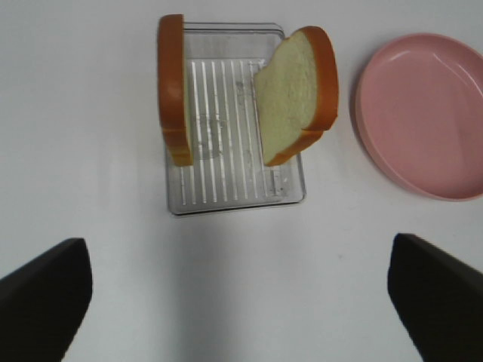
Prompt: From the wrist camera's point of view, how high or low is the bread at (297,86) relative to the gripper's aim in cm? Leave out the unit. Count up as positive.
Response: 2.2

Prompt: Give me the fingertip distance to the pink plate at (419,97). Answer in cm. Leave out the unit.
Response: 42.9

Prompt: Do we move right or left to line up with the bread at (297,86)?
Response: right

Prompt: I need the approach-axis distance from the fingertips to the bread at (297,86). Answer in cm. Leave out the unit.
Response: 22.2

